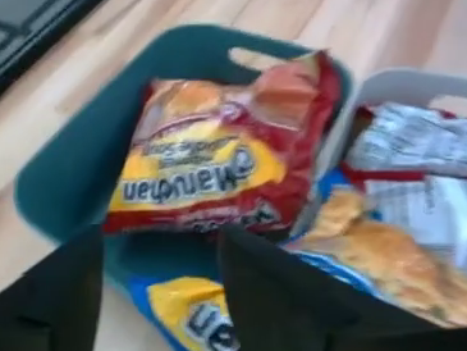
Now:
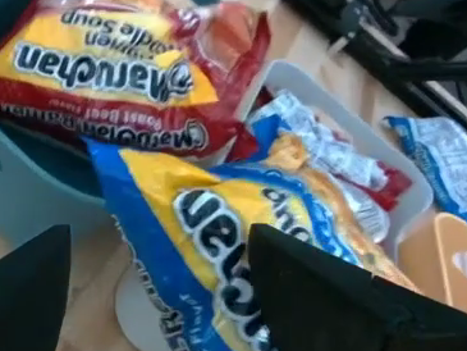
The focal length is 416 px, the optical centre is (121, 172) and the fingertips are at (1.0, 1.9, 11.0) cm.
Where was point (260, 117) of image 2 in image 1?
[363, 144]
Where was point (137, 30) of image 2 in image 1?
[192, 142]
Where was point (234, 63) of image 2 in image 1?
[305, 115]
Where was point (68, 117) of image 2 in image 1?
[170, 225]
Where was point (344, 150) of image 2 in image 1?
out of view
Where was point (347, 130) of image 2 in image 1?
out of view
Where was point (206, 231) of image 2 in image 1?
[211, 338]
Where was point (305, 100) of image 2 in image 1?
[429, 97]
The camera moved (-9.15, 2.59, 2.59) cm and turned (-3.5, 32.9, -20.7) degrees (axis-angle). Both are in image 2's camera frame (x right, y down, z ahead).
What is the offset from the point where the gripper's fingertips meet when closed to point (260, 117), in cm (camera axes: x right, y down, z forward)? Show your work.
In image 1: (363, 144)
Lens distortion: small
Corrected for the turn = (363, 144) rotated by (3.5, -32.9, 20.7) degrees = (105, 160)
Disparity in x = 105 - 260 = -155 px
Pixels from centre = 105 - 121 = -16 px
Depth = (focal length * move right - pixels from centre * move ahead) / disparity = (416 * (-9.15) - (-16) * 2.59) / (-155) = (-3806.4 - (-41.44)) / (-155) = -3764.96 / (-155) = 24.3 cm
Right of the camera = (x - centre x) * depth / focal length = (260 - 121) * 24.3 / 416 = 8.1 cm
Down from the camera = (y - centre y) * depth / focal length = (117 - 172) * 24.3 / 416 = -3.2 cm
From the fingertips = (right, down, depth) - fingertips = (8.1, -3.2, 24.3) - (1.0, 1.9, 11.0) = (7.1, -5.1, 13.3) cm
Between the fingers? no
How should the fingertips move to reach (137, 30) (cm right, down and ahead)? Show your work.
In image 1: (192, 142)
Lens distortion: small
Corrected for the turn = (192, 142) rotated by (3.5, -32.9, 20.7) degrees = (-40, 97)
Disparity in x = -40 - 137 = -177 px
Pixels from centre = -40 - 121 = -161 px
Depth = (focal length * move right - pixels from centre * move ahead) / disparity = (416 * (-9.15) - (-161) * 2.59) / (-177) = (-3806.4 - (-416.99)) / (-177) = -3389.41 / (-177) = 19.1 cm
Right of the camera = (x - centre x) * depth / focal length = (137 - 121) * 19.1 / 416 = 0.7 cm
Down from the camera = (y - centre y) * depth / focal length = (30 - 172) * 19.1 / 416 = -6.5 cm
From the fingertips = (right, down, depth) - fingertips = (0.7, -6.5, 19.1) - (1.0, 1.9, 11.0) = (-0.3, -8.4, 8.1) cm
Between the fingers? no
